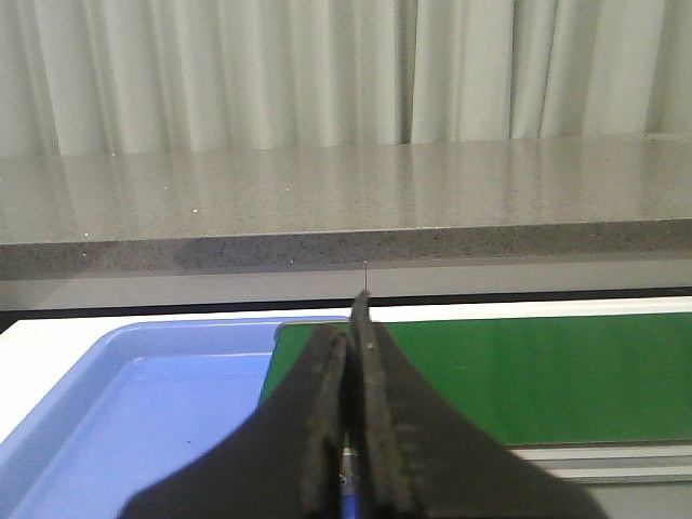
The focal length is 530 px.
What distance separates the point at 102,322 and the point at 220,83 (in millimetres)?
706

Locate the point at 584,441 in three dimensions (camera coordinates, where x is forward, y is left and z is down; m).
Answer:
(0.303, -0.134, 0.117)

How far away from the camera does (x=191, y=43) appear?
3.747 feet

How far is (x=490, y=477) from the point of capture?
6.2 cm

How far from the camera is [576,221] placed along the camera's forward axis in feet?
1.934

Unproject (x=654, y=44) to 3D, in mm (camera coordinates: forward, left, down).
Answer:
(1108, -638, -395)

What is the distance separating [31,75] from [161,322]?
2.768ft

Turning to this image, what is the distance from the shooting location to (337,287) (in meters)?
0.631

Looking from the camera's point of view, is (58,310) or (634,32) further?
(634,32)

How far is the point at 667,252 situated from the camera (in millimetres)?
596

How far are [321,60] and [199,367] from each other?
0.814 m

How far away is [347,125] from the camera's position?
1.207 m

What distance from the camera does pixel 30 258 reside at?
0.618m

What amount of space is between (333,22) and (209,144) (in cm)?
39.0

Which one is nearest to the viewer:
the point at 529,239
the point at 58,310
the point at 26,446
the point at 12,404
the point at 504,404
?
the point at 504,404

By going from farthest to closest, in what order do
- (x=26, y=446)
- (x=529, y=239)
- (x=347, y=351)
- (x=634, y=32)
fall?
(x=634, y=32) > (x=529, y=239) > (x=26, y=446) > (x=347, y=351)

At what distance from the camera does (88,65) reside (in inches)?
44.64

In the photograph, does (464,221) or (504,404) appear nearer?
(504,404)

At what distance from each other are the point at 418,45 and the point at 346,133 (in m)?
0.243

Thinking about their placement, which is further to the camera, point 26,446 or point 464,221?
point 464,221

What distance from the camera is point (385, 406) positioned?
0.257ft

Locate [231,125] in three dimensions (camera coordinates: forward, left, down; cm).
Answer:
(121.0, 26.2, -24.9)

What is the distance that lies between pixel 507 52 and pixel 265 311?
0.811m
